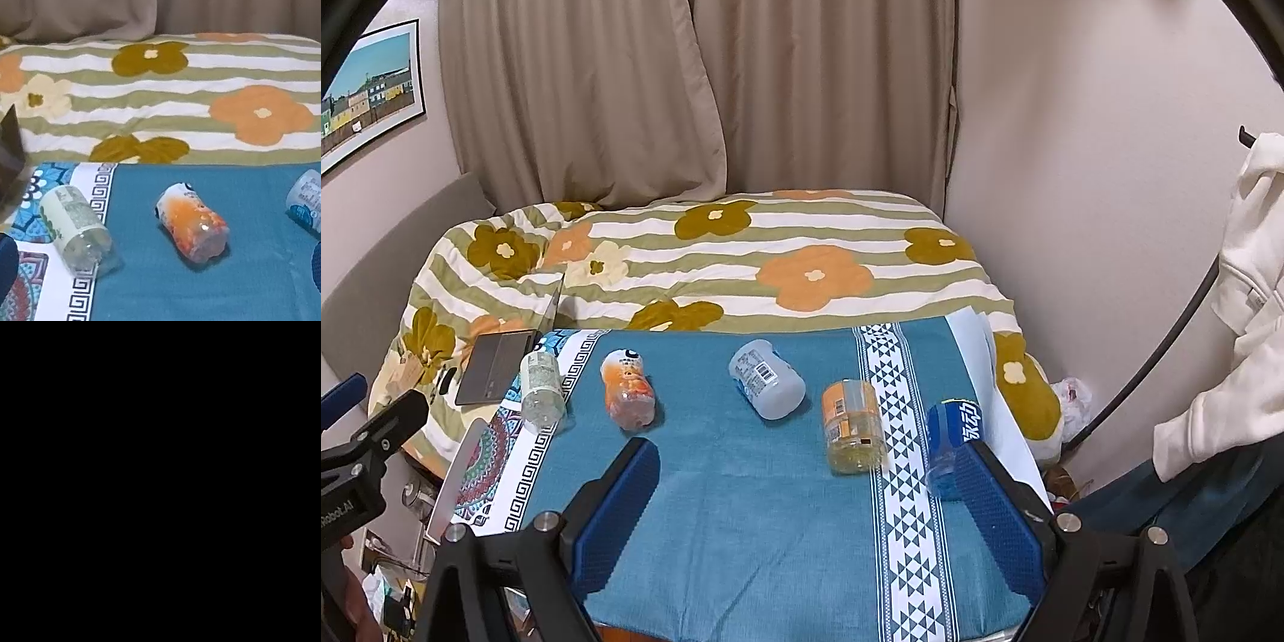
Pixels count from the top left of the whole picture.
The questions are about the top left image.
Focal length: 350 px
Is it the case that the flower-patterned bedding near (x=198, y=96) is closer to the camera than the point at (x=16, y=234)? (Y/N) N
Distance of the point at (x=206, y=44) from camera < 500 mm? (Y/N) N
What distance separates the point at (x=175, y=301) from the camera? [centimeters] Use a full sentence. The point at (x=175, y=301) has a depth from the camera of 36.7 cm.
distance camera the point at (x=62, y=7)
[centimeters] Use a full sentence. Measured from the camera, the point at (x=62, y=7) is 135.5 cm away.
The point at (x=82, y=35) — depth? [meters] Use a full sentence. From the viewpoint of this photo, the point at (x=82, y=35) is 1.443 m away.
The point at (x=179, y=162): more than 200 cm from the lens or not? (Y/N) N
